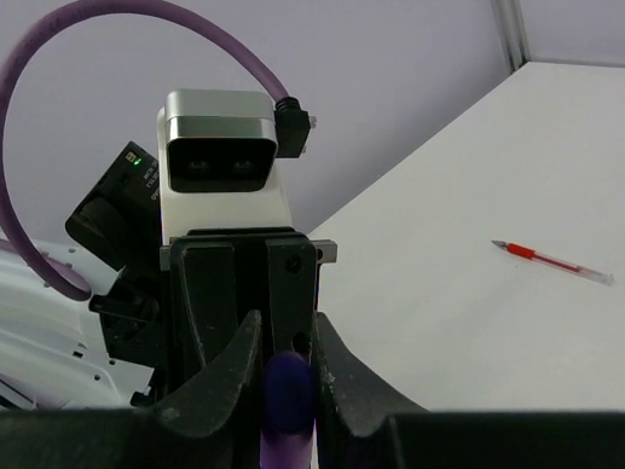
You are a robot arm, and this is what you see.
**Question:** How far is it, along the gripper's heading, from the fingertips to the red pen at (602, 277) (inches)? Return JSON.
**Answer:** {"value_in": 7.9}

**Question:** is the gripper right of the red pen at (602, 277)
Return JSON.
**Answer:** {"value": false}

